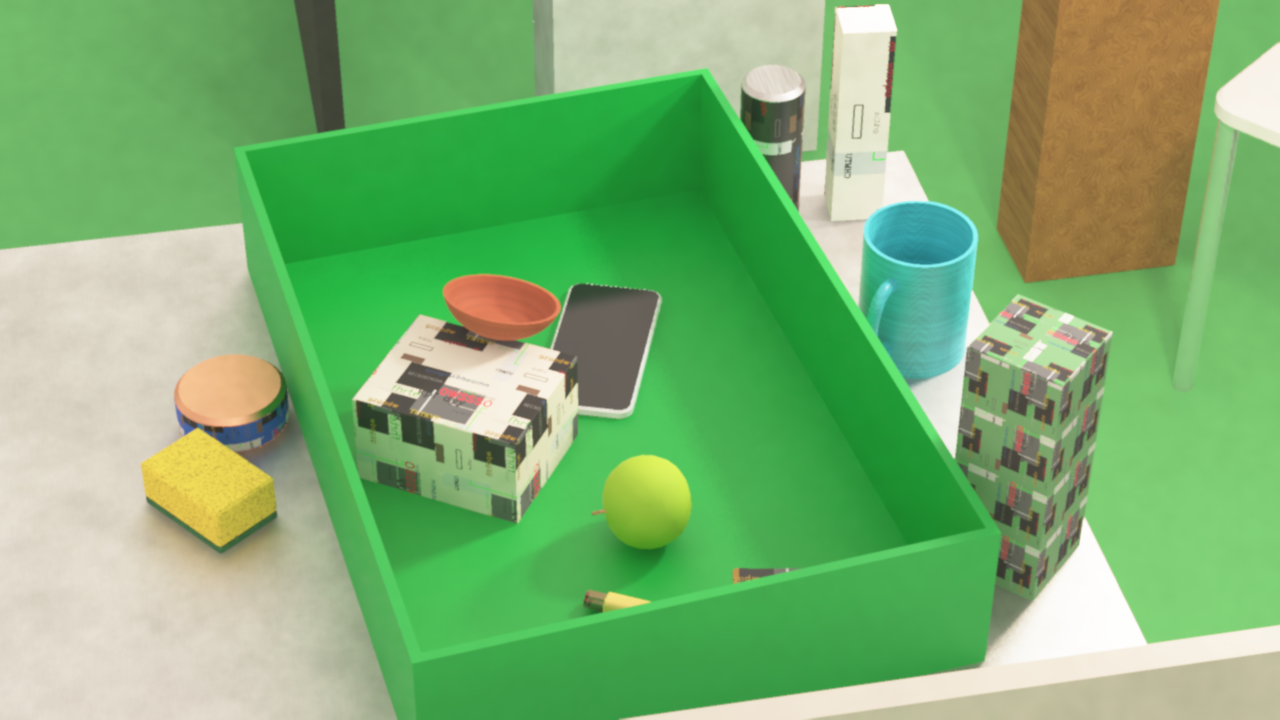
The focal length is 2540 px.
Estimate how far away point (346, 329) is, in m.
2.04
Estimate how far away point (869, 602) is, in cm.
168.4
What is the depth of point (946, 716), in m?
1.49
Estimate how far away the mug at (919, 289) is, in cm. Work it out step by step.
True span ≈ 8.7 cm
Opposite edges: (859, 285), (971, 294)
Span in pixels = √((971 - 859)² + (294 - 285)²) = 112 px
Depth = focal length × true span / span in pixels = 2540 × 8.7 / 112 = 197.3 cm
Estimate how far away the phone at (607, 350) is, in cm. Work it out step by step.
True span ≈ 7.9 cm
Opposite edges: (554, 336), (646, 360)
Span in pixels = √((646 - 554)² + (360 - 336)²) = 95 px
Depth = focal length × true span / span in pixels = 2540 × 7.9 / 95 = 211.2 cm
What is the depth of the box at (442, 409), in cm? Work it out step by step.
True span ≈ 16.5 cm
Opposite edges: (362, 386), (569, 446)
Span in pixels = √((569 - 362)² + (446 - 386)²) = 216 px
Depth = focal length × true span / span in pixels = 2540 × 16.5 / 216 = 194.0 cm
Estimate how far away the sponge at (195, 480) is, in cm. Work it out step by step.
True span ≈ 9.5 cm
Opposite edges: (157, 453), (261, 526)
Span in pixels = √((261 - 157)² + (526 - 453)²) = 127 px
Depth = focal length × true span / span in pixels = 2540 × 9.5 / 127 = 190.0 cm
